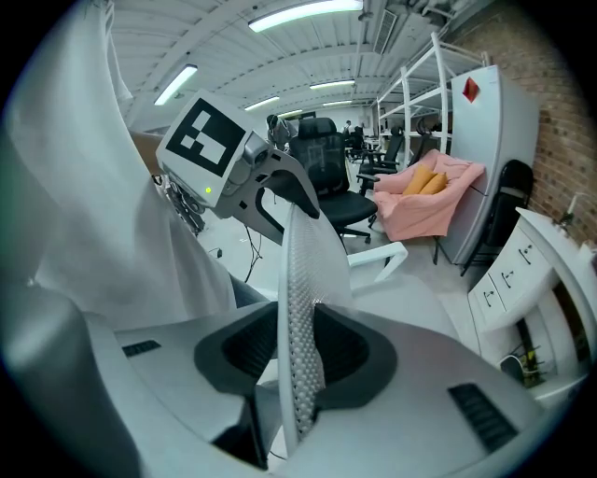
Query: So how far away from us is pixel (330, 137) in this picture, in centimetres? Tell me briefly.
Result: Its depth is about 108.7cm.
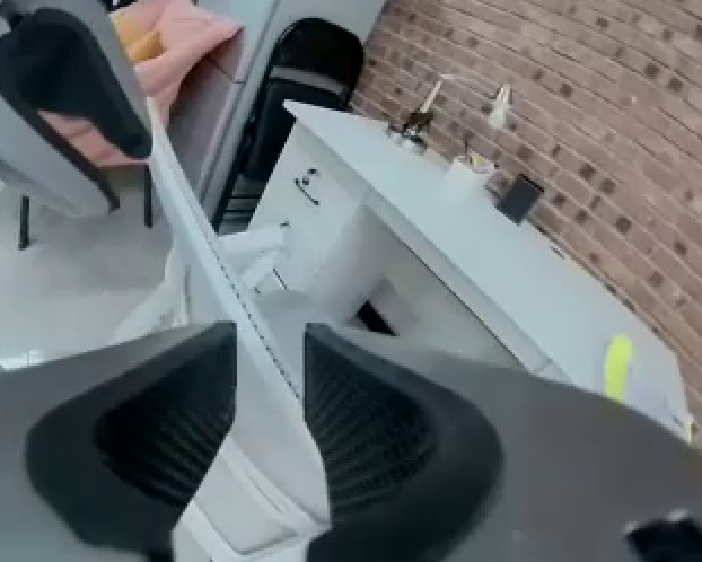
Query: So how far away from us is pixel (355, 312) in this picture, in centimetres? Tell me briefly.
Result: Its depth is about 149.1cm.
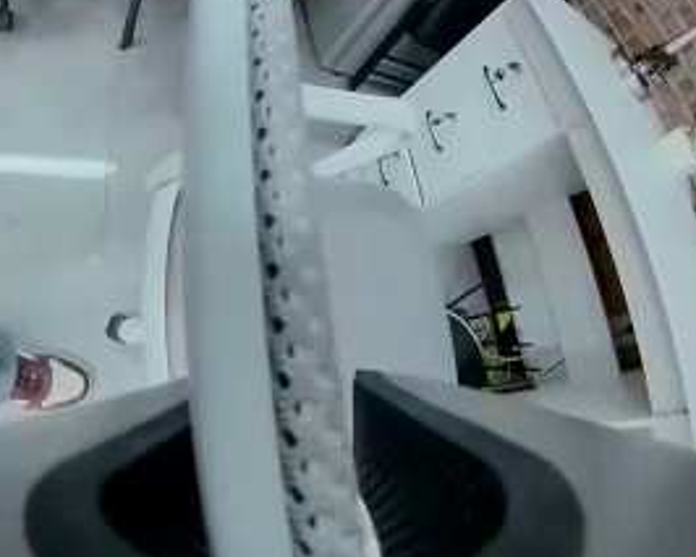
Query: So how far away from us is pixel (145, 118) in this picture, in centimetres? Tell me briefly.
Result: Its depth is about 87.0cm.
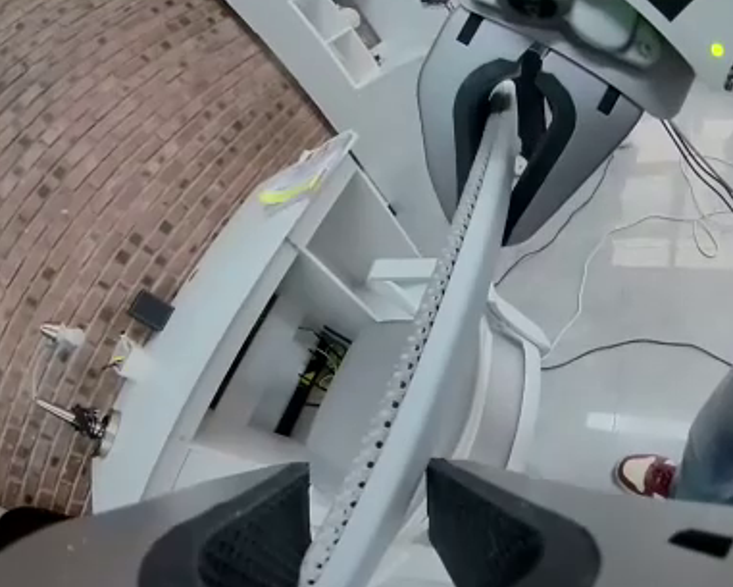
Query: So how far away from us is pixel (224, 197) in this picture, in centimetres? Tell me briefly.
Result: Its depth is about 106.8cm.
